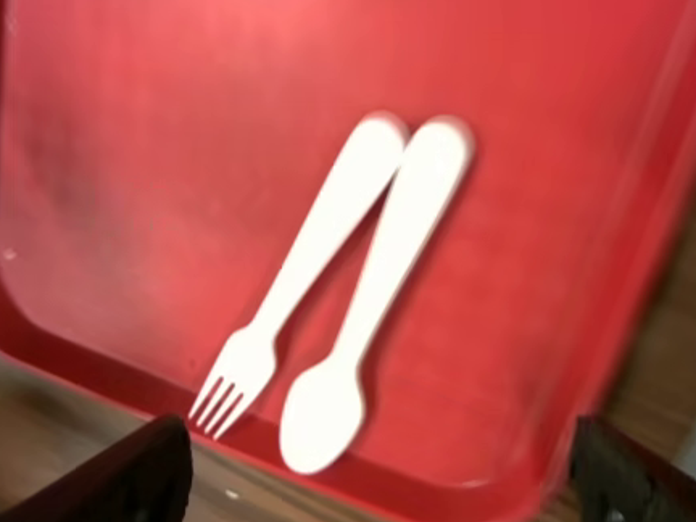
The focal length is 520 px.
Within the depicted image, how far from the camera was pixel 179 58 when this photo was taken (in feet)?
0.738

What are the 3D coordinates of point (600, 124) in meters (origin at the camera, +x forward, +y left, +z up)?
(0.182, -0.092, 0.049)

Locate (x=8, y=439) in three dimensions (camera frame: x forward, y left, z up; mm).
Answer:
(310, 192, -101)

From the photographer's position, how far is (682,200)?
17.5cm

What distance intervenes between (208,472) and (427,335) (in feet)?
0.454

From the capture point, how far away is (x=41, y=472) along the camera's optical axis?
0.311 m

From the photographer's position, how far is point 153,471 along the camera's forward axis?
8.3cm

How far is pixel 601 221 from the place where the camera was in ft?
0.621

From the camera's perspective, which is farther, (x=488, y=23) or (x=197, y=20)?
(x=197, y=20)

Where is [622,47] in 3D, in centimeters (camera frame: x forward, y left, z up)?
(17.5, -9.6, 7.5)

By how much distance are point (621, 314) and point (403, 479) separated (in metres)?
0.121

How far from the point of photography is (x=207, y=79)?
22.3 cm

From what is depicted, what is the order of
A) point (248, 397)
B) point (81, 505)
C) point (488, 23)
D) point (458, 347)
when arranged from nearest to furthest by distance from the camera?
point (81, 505) → point (488, 23) → point (458, 347) → point (248, 397)

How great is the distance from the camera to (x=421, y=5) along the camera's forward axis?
191 mm

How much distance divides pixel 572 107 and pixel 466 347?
0.103 m

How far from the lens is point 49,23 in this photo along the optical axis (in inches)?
9.42

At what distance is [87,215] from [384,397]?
0.540ft

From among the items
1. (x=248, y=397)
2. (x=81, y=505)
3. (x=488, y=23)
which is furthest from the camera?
(x=248, y=397)

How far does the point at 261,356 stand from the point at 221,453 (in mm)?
65

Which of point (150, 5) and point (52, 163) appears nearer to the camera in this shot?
point (150, 5)

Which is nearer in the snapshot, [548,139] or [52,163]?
[548,139]

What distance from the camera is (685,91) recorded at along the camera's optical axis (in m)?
0.168

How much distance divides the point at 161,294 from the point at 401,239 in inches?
4.80
